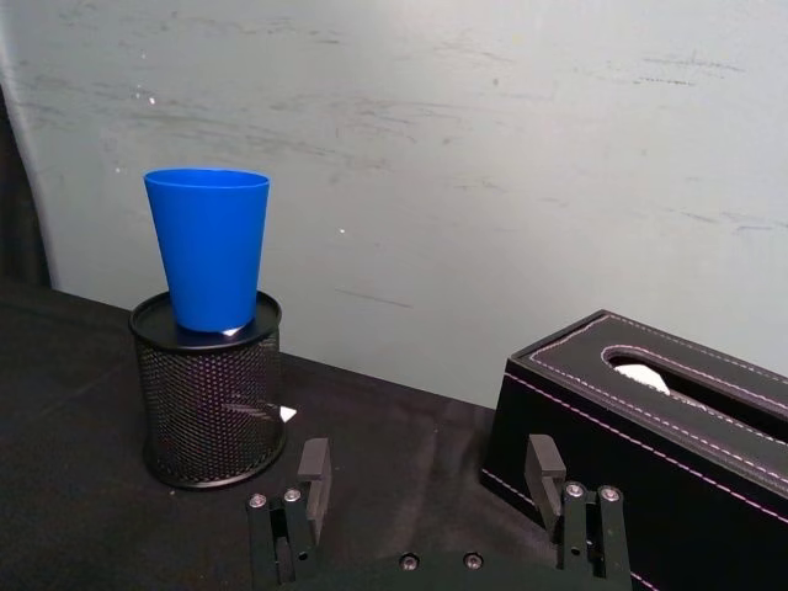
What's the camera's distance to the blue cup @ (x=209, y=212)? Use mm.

Approximately 234 millimeters.

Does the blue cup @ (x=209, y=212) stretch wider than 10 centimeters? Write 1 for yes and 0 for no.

0

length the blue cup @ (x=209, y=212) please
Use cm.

Approximately 9.5 centimeters.

